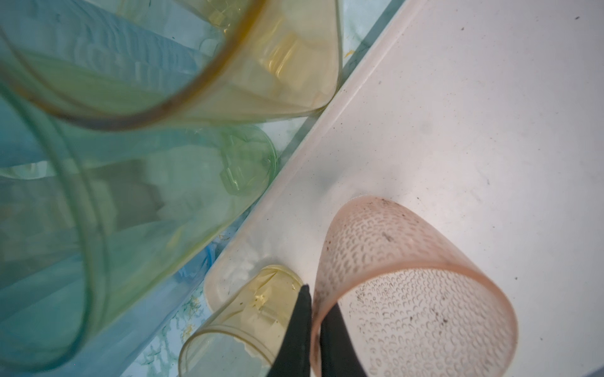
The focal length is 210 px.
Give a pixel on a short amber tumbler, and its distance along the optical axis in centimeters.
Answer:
(248,313), 13.2 centimeters

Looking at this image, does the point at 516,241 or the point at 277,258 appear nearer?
the point at 516,241

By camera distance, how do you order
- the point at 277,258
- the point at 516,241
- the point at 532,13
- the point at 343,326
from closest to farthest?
the point at 343,326
the point at 532,13
the point at 516,241
the point at 277,258

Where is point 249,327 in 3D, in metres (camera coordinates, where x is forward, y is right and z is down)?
(0.124, -0.038, 0.084)

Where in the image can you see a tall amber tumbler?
(277, 65)

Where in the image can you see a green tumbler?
(196,182)

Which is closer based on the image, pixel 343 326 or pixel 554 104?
pixel 343 326

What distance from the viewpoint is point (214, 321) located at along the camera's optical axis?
0.129m

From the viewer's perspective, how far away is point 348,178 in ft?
0.546

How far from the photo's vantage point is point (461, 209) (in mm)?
152

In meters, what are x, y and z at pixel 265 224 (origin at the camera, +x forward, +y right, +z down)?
(0.191, -0.045, 0.042)

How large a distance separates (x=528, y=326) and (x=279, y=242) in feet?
0.648

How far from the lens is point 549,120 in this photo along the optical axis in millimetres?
132

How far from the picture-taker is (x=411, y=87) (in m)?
0.145

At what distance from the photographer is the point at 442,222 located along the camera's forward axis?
0.514 ft

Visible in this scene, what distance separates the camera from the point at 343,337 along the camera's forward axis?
65 mm

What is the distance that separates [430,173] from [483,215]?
1.79 inches

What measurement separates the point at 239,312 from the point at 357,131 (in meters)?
0.138

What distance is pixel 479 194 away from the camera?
0.485ft

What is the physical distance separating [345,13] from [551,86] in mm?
137

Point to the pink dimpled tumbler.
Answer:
(408, 294)

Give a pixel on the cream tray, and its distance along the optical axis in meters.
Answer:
[458, 114], 0.142 meters
